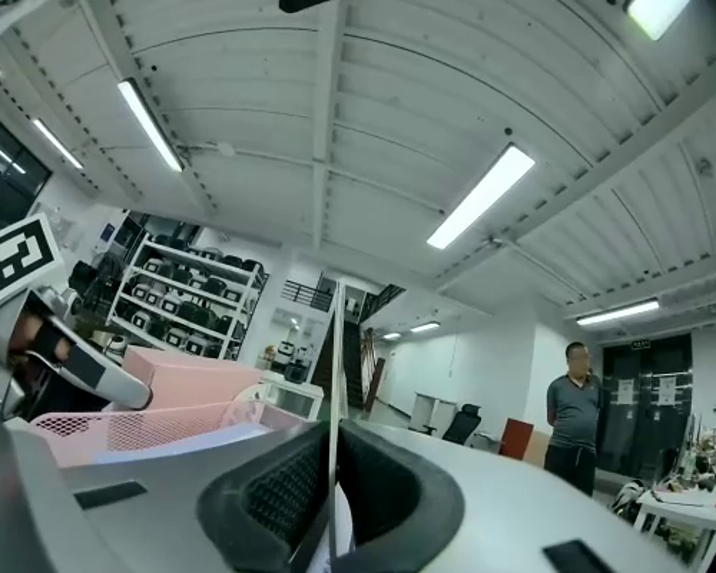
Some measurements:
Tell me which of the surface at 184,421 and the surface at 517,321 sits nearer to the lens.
The surface at 184,421, I think.
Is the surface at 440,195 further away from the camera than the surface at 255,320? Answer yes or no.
no
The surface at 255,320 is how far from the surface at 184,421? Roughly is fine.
I'd say 294 cm.
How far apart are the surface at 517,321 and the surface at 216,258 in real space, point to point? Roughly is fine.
Close to 458 cm.
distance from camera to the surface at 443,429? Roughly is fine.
I'd say 312 cm.
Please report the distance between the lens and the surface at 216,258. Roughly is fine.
Close to 274 cm.
